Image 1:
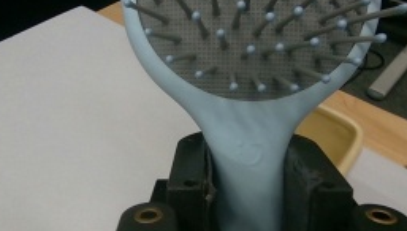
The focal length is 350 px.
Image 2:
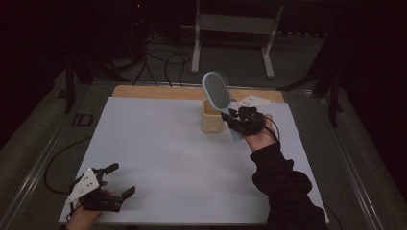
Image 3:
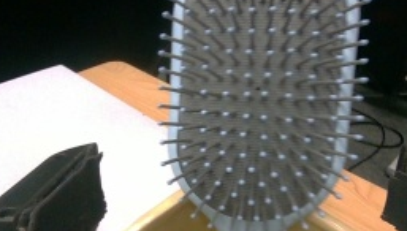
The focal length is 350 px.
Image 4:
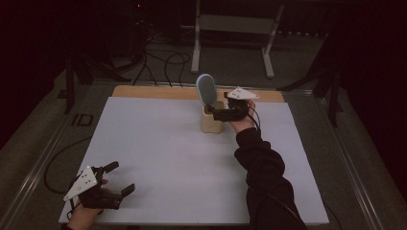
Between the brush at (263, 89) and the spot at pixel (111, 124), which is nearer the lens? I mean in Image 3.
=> brush at (263, 89)
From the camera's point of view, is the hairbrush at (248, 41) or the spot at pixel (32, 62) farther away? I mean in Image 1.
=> spot at pixel (32, 62)
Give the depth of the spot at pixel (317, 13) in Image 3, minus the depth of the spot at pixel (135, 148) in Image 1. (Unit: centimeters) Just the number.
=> -27.0
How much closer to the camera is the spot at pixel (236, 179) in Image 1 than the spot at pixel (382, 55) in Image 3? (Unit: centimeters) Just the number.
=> 153.0
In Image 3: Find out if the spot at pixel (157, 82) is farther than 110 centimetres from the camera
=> No.
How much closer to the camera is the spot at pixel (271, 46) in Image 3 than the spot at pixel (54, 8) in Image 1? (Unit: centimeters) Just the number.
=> 81.6
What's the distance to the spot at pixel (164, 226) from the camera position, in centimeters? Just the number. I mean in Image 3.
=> 14.0
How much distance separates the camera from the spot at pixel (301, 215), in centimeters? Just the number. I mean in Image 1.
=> 7.6
